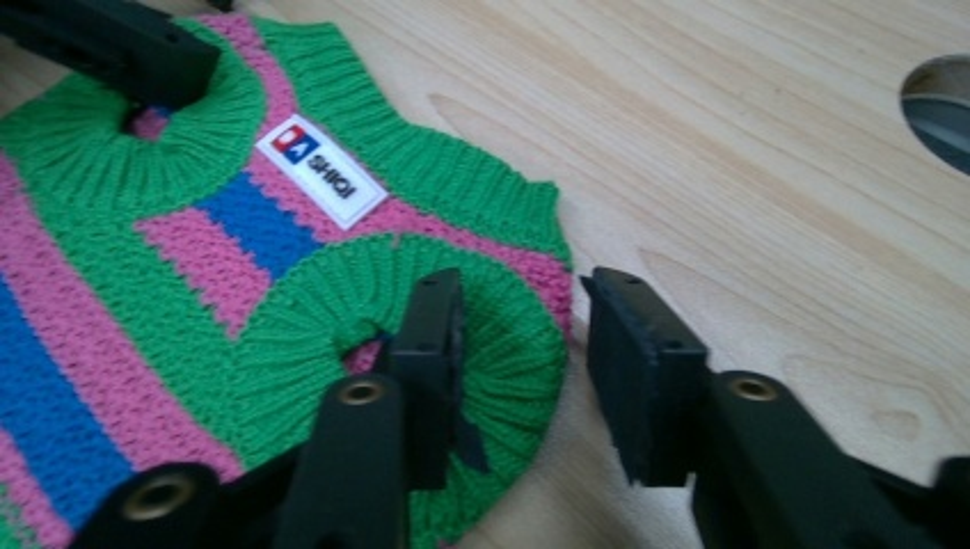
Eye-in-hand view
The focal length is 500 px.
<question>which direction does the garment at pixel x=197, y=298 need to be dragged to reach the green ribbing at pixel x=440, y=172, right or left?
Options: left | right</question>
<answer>right</answer>
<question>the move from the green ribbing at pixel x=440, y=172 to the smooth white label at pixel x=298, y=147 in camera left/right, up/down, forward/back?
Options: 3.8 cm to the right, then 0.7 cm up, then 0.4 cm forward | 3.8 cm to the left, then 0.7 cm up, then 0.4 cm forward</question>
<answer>3.8 cm to the left, then 0.7 cm up, then 0.4 cm forward</answer>
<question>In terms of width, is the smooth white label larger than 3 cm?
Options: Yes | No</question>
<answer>No</answer>
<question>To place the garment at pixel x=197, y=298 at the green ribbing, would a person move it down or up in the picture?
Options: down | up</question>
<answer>up</answer>
